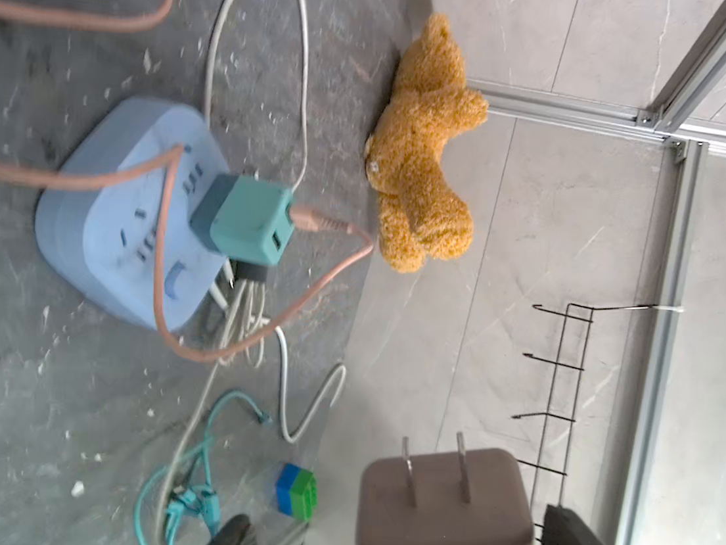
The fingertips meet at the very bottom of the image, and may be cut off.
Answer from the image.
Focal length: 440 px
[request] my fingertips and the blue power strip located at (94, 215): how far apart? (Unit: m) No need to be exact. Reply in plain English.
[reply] Measured from the fingertips, the blue power strip located at (94, 215) is 0.18 m away.
